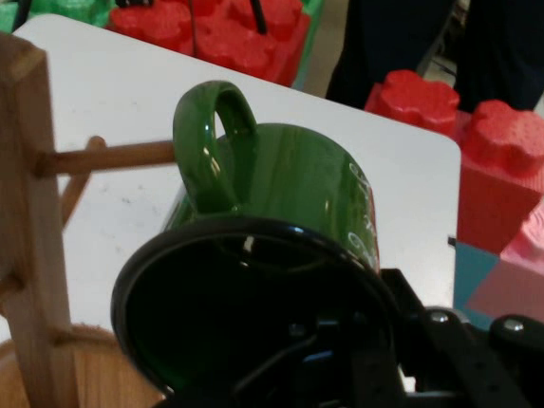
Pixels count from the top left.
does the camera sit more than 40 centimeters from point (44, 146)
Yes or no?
no
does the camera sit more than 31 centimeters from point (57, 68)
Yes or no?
yes
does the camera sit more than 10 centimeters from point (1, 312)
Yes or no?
yes
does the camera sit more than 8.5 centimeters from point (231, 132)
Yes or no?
yes
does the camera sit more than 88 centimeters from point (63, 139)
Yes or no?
no
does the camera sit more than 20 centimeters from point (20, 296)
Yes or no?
yes
